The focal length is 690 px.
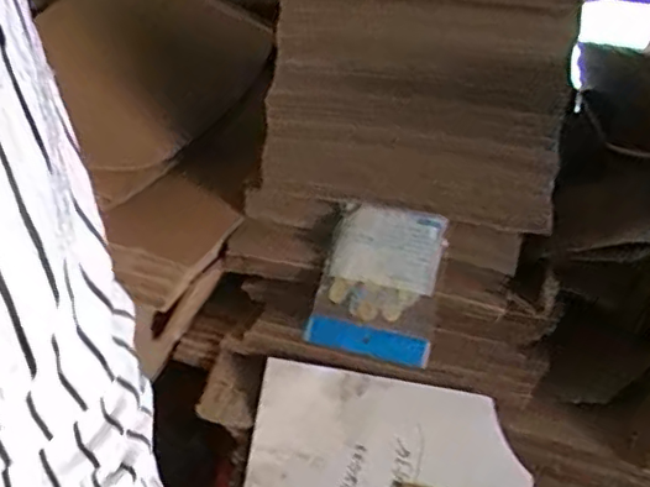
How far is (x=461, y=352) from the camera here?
78.9cm

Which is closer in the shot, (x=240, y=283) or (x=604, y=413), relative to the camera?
(x=604, y=413)

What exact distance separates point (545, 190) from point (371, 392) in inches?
11.64

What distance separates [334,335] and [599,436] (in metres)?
0.303

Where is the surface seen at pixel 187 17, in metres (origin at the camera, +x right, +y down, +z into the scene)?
(-0.218, -0.356, 1.095)

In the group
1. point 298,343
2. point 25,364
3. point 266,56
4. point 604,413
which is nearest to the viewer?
point 25,364

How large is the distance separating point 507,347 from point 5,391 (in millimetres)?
631

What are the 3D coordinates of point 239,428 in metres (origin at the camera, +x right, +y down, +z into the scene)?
(-0.102, 0.220, 0.826)

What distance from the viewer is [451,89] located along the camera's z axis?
0.727 m

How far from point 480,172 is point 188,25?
597 mm

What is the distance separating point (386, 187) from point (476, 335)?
0.197 meters

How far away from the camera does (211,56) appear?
3.490 feet

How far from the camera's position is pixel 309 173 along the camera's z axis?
817 millimetres

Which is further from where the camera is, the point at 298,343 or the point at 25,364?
the point at 298,343

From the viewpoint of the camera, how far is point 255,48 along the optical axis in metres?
1.057

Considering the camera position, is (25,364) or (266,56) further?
(266,56)

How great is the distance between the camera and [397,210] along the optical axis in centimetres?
78.0

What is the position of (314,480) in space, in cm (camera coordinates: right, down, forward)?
(-1.2, 26.8, 78.5)

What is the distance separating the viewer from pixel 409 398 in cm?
78.2

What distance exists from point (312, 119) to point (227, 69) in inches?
13.42

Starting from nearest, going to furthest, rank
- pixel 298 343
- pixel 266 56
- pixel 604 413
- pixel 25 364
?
pixel 25 364 < pixel 604 413 < pixel 298 343 < pixel 266 56

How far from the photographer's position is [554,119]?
696mm

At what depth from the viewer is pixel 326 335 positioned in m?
0.796
